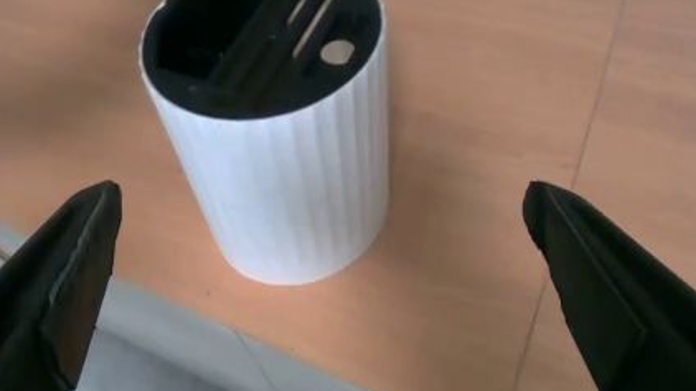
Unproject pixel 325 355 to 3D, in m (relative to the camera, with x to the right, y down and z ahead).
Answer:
(-0.019, 0.127, 0.420)

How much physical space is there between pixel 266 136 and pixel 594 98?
395 mm

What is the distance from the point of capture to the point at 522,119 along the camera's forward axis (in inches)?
21.74

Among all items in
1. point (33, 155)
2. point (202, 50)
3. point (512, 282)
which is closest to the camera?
point (202, 50)

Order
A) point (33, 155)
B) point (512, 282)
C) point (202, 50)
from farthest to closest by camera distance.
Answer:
point (33, 155) > point (512, 282) > point (202, 50)

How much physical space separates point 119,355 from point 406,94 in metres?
1.028

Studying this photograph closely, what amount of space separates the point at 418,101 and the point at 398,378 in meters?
0.289

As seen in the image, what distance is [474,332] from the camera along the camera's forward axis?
1.400ft

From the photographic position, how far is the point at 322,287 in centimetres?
45.2

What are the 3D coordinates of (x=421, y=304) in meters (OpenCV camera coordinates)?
(0.057, 0.089, 0.442)

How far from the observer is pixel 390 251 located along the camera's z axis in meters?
0.471

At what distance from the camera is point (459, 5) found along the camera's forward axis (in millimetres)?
661

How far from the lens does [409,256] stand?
46.7 centimetres

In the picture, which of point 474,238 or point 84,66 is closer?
point 474,238

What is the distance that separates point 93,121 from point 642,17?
0.624 metres

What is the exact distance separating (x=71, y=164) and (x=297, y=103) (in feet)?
1.222

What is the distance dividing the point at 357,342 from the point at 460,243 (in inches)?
4.94

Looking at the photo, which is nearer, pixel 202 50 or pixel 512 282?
pixel 202 50

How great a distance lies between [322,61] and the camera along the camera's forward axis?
0.323 meters

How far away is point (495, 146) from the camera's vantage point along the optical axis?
21.03 inches

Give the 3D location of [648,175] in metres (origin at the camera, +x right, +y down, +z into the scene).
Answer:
(0.262, -0.017, 0.505)

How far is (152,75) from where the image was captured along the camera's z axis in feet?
1.037

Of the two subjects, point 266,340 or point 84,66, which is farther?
point 84,66
